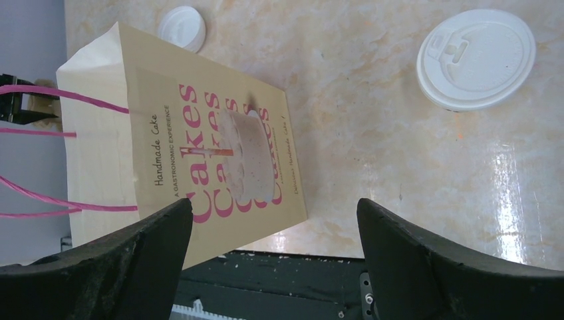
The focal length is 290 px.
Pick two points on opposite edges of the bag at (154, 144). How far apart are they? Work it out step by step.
Actual size ≈ 28.5 cm
Endpoints: (66, 153), (291, 132)
Size in the image = √((291 − 66)² + (153 − 132)²) = 226 px
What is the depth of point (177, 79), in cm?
27.2
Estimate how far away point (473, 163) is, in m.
0.346
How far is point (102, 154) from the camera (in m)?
0.245
